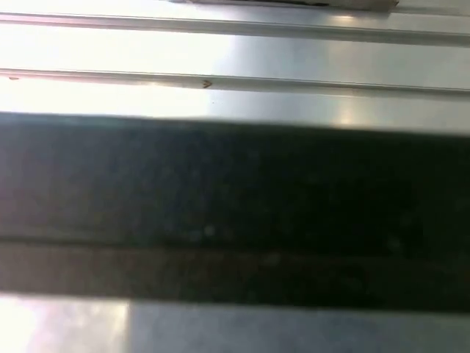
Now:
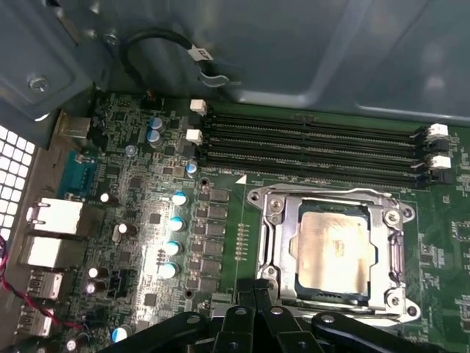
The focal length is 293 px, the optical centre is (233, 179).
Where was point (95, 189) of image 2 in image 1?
out of view
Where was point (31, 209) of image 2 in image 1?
out of view
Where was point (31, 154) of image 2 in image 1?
out of view
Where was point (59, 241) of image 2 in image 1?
out of view
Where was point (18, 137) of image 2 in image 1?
out of view
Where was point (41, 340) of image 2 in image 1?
out of view
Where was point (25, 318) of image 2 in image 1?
out of view
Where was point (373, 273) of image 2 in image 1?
out of view
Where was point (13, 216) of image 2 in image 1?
out of view
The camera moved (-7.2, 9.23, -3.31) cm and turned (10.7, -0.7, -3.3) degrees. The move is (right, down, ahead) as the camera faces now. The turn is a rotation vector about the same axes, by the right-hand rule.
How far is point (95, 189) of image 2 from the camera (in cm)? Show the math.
In image 1: out of view, so can't triangulate
Depth by eye ≈ 18.0 cm
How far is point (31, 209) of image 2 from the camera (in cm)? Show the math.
In image 1: out of view, so can't triangulate
Depth by eye ≈ 14.7 cm
